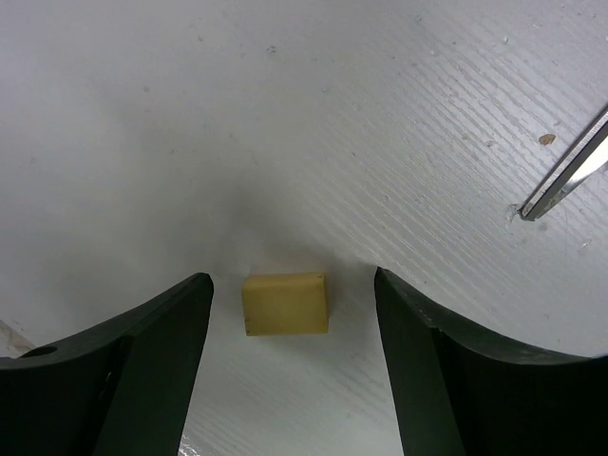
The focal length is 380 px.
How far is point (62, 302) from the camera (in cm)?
16.4
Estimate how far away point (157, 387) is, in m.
0.095
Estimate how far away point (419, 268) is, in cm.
14.8
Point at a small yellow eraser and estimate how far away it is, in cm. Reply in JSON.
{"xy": [281, 303], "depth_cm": 14.4}
